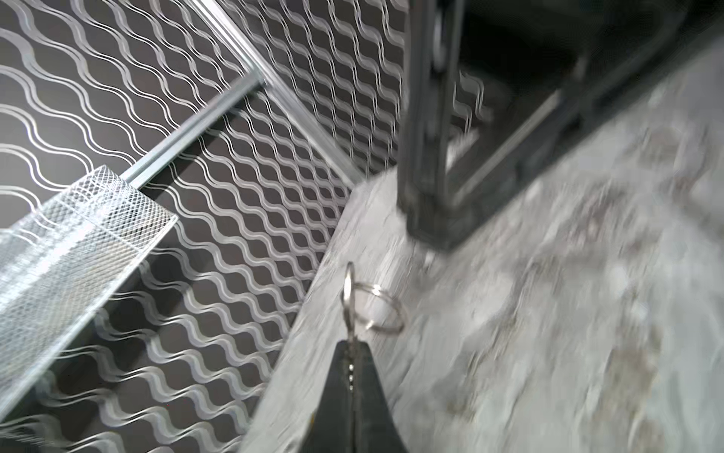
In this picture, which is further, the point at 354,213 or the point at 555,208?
the point at 354,213

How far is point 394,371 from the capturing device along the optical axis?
331mm

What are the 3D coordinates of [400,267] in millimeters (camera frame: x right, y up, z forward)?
(78, -90, 440)

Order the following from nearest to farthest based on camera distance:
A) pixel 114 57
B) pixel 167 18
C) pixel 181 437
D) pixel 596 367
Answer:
pixel 596 367 → pixel 181 437 → pixel 114 57 → pixel 167 18

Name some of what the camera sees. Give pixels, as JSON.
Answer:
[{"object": "key", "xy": [348, 288]}]

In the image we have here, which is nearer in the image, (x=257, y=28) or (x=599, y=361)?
(x=599, y=361)

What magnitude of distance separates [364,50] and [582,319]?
56.7 centimetres

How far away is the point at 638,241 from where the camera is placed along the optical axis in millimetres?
252

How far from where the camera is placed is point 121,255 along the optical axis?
12.46 inches

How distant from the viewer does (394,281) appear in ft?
1.41

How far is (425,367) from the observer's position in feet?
1.01

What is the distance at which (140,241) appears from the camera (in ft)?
1.09

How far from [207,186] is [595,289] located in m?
0.64

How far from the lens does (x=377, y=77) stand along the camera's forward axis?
1.942 ft

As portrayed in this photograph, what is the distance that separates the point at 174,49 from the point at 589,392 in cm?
82.1

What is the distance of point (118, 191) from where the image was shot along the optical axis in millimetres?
328

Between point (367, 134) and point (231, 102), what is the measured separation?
0.35 metres

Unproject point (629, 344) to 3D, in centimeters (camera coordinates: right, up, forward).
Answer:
(23.2, -10.5, 21.5)
